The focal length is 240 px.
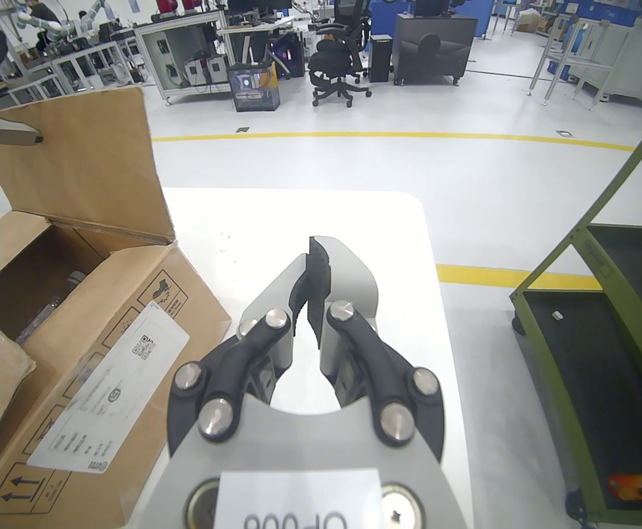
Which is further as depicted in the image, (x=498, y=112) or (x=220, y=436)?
(x=498, y=112)

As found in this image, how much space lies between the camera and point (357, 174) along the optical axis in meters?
1.66

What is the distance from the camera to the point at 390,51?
2704mm

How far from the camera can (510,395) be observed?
29.34 inches

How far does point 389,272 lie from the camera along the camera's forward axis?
14.48 inches

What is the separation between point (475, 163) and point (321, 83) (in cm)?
176.1

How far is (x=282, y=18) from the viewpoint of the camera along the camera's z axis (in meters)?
2.75

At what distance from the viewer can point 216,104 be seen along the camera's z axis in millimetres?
2896

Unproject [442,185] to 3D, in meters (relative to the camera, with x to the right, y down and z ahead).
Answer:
(0.828, -0.446, 1.505)

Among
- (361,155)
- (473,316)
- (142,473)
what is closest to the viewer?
(142,473)

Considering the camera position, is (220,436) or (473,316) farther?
(473,316)

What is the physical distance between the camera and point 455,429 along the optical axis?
0.771 feet

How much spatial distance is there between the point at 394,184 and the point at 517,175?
2.792 ft

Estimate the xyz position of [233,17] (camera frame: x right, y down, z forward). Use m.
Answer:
(-0.866, -2.631, 2.491)

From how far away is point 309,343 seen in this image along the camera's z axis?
1.022 feet

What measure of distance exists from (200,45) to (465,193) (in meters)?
3.65

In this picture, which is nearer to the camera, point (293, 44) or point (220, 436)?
point (220, 436)

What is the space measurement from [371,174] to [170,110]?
2.86 meters

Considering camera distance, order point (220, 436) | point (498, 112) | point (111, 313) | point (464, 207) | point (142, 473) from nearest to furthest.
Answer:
point (220, 436), point (111, 313), point (142, 473), point (464, 207), point (498, 112)

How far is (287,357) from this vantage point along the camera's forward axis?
0.288 ft

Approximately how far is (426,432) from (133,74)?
20.357ft

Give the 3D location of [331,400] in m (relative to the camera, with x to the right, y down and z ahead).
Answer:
(0.021, 0.163, 0.267)

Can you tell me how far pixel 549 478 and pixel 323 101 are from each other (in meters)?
3.15
